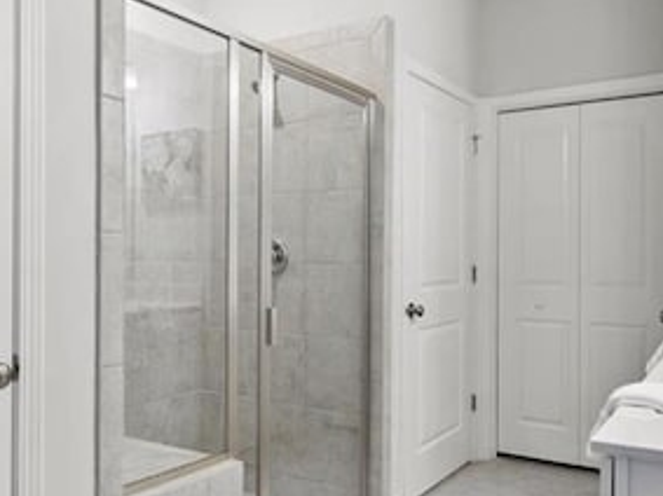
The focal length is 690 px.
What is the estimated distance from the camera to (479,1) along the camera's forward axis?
399 centimetres

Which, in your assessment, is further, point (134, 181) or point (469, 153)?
point (469, 153)

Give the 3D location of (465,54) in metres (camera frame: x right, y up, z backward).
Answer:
(0.71, 1.04, -3.81)

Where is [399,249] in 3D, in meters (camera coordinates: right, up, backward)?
(0.29, -0.01, -3.05)

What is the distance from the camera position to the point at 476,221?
12.8 ft

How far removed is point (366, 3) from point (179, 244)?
59.0 inches

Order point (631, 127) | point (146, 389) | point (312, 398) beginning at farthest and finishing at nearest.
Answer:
point (631, 127) → point (312, 398) → point (146, 389)

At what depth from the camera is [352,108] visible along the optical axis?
9.47ft

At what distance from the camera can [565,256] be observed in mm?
3741

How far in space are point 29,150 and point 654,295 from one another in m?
3.08

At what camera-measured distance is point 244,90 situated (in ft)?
7.67

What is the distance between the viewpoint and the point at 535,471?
368 centimetres

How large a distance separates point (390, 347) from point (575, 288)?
1.29m

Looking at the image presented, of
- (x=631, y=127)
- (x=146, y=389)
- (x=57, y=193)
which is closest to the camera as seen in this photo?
(x=57, y=193)

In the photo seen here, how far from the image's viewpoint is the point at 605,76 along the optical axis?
3646 mm

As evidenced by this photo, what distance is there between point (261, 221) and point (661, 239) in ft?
7.04

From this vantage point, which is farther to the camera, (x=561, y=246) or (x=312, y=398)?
(x=561, y=246)

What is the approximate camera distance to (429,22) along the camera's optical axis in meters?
3.37

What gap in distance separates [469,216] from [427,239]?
596 millimetres

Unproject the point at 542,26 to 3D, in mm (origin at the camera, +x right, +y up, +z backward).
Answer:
(1126, 1189, -3826)

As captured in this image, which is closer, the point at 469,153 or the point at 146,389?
the point at 146,389

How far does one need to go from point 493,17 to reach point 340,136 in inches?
65.0

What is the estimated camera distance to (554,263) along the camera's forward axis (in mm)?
3774
